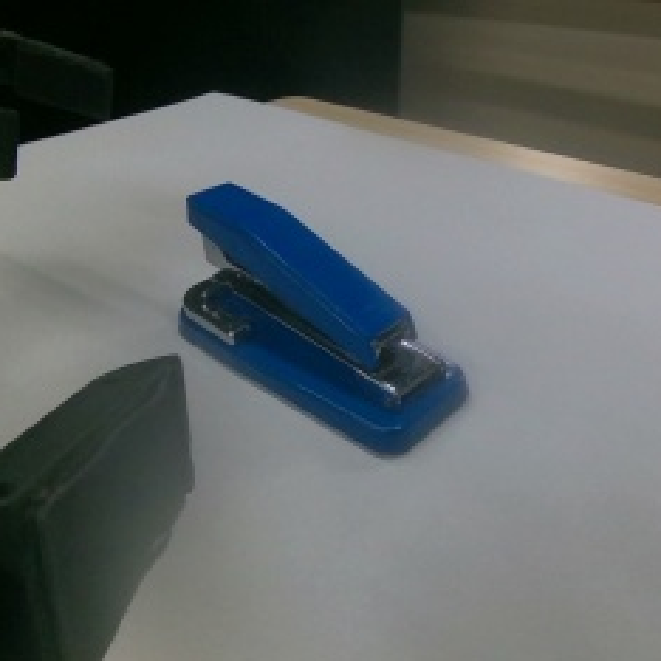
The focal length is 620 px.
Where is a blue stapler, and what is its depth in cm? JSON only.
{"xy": [289, 314], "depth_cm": 24.3}
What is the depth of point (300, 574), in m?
0.177
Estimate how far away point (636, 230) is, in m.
0.354
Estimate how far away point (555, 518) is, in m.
0.192
